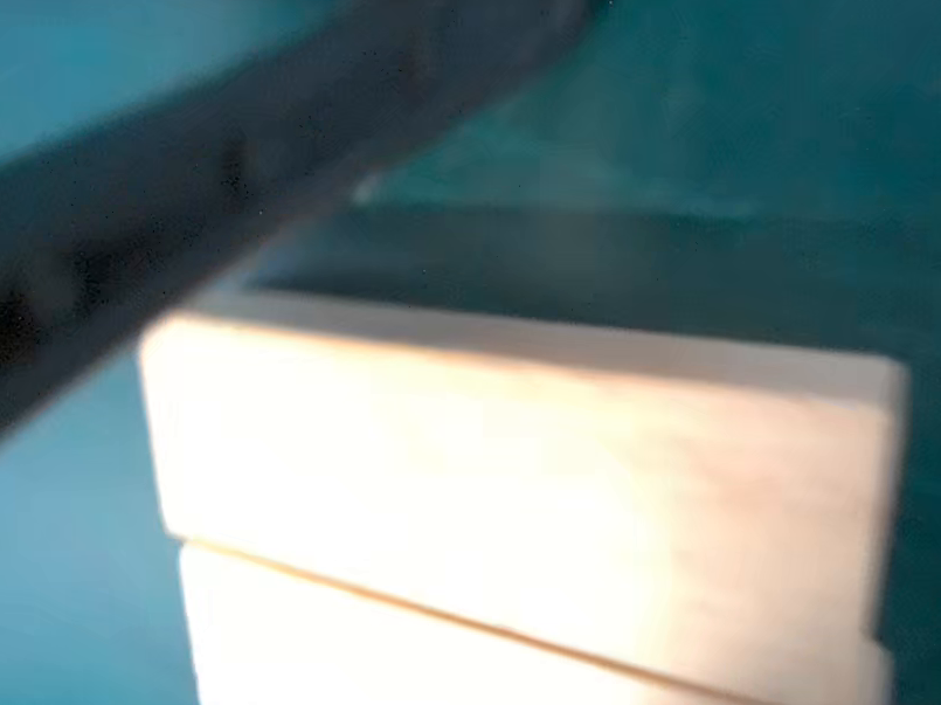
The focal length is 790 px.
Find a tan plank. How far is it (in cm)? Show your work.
Location: (617, 492)
Edges: (489, 624), (531, 322)
Apparent span = sqrt((531 - 489)^2 + (624 - 322)^2) = 305 px
True span ≈ 2.6 cm
Depth = focal length * true span / apparent span = 790 * 2.6 / 305 = 6.7 cm
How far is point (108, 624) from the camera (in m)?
0.132
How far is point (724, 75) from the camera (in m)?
0.068
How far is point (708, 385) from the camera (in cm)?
6.1
